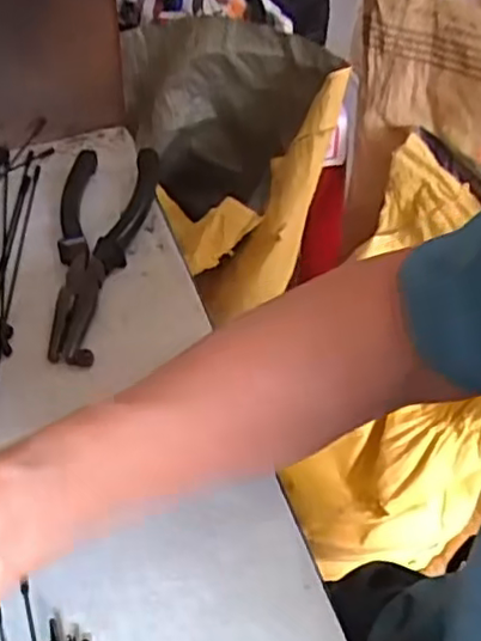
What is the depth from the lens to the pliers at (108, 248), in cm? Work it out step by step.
Edges: (144, 149), (61, 364)
Actual size across the line of sight ≈ 14.2 cm
Size in the image = sqrt((144 - 61)^2 + (364 - 149)^2) = 230 px
Focal length ≈ 710 px
Distance = focal length * actual size / size in the image = 710 * 14.2 / 230 = 43.8 cm
